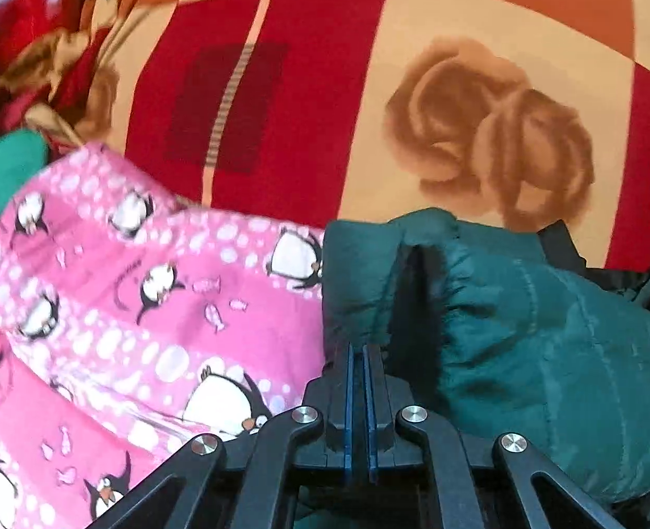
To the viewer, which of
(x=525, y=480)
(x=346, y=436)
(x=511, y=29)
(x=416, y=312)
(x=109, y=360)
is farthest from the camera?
(x=511, y=29)

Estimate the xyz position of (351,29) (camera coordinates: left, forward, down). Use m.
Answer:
(-0.019, 0.235, -0.213)

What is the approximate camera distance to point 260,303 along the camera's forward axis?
0.709 feet

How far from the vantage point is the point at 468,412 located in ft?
0.323

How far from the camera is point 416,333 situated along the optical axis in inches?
5.24

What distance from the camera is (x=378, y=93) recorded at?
0.241 m

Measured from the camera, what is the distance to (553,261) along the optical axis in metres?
0.209

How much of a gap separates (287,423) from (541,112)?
28.7cm

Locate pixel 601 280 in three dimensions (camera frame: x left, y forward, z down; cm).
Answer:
(-24.4, 20.8, 1.2)

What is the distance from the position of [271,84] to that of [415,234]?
194mm

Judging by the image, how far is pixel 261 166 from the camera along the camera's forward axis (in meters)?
0.278

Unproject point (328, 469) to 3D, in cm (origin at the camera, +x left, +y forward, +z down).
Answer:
(0.0, 6.3, 4.6)

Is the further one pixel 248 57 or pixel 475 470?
pixel 248 57

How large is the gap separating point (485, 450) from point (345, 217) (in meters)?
0.226

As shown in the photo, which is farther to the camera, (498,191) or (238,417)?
(498,191)

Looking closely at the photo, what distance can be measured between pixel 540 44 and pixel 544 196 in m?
0.143

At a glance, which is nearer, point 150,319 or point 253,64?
point 150,319

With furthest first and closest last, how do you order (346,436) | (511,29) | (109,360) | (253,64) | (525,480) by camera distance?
(253,64)
(511,29)
(109,360)
(346,436)
(525,480)

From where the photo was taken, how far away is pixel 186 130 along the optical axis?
11.30 inches

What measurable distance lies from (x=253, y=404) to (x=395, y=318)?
88 millimetres

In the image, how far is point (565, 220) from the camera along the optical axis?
0.731 ft

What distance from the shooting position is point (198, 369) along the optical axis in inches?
6.57

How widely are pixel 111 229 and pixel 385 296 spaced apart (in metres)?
0.254
